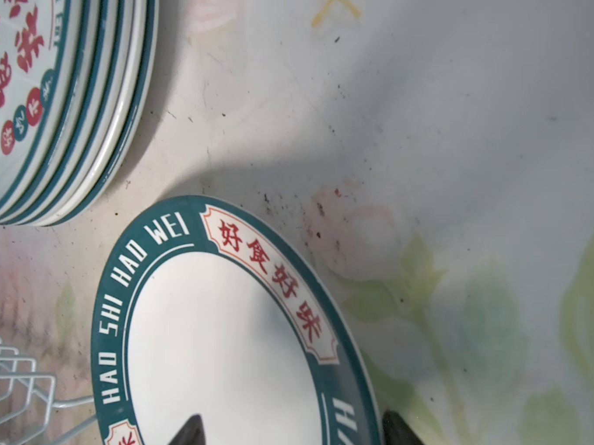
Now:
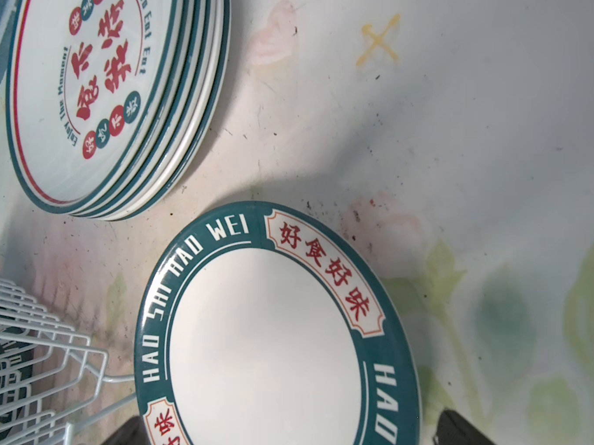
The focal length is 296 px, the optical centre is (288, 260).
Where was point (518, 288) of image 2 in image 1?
[506, 288]
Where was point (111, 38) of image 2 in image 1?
[19, 4]
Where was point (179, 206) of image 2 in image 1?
[124, 205]
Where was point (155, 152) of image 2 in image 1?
[76, 142]
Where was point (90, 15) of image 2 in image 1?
out of view
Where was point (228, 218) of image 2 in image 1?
[165, 217]
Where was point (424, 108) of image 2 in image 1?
[392, 75]
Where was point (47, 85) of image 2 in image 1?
out of view
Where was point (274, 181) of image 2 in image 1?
[226, 171]
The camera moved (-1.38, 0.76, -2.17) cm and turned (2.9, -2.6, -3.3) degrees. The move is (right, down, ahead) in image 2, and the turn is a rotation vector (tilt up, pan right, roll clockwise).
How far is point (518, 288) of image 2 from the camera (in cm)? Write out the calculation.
In image 1: (506, 288)
Lens distortion: small
Without the rotation = (506, 288) rotated by (-2.9, 2.6, 3.3) degrees = (527, 318)
Parallax in y = 318 - 288 = 30 px
Pixels from centre = 318 - 260 = 58 px
Depth = (focal length * move down - pixels from centre * move ahead) / parallax = (296 * 0.76 - 58 * (-2.17)) / 30 = (224.96 - (-125.86)) / 30 = 350.82 / 30 = 11.7 cm
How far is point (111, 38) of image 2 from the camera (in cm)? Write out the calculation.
In image 1: (19, 4)
Lens distortion: small, but non-square pixels can throw off triangulation
Estimated depth ≈ 19.5 cm
